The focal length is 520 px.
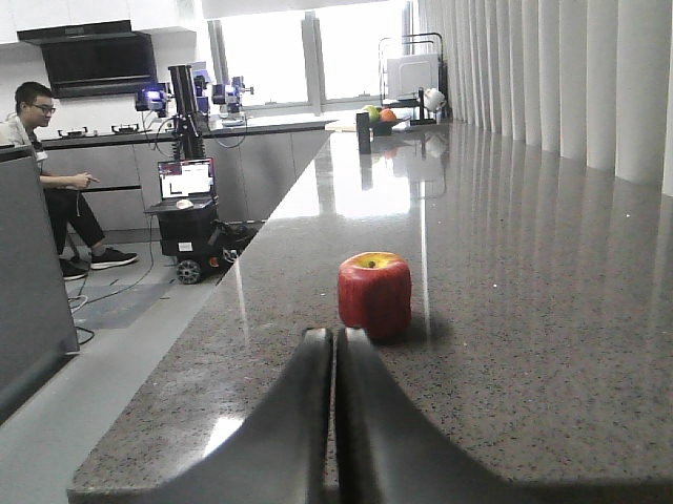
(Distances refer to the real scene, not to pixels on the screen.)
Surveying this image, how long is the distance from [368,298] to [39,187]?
7.124ft

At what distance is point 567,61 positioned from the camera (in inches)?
47.01

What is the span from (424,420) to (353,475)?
0.047 feet

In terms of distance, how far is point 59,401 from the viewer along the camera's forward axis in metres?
2.006

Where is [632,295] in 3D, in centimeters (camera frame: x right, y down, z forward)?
(27.2, 5.5, 47.6)

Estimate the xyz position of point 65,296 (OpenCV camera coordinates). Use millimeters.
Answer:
(-1188, 274, 2332)

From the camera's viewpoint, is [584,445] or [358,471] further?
[584,445]

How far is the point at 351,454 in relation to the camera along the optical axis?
0.272ft

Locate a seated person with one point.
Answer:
(42,158)

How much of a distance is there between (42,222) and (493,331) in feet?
7.258

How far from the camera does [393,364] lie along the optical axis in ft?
1.280

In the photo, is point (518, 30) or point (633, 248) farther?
point (518, 30)

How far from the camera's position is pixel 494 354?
394 mm

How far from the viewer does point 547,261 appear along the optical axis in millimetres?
580

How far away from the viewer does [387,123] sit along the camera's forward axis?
2274 mm

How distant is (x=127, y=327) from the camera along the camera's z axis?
2.634 m

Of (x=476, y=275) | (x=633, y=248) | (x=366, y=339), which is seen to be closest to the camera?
(x=366, y=339)

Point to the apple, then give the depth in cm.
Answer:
(375, 293), 40.5 cm

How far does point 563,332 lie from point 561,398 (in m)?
0.097
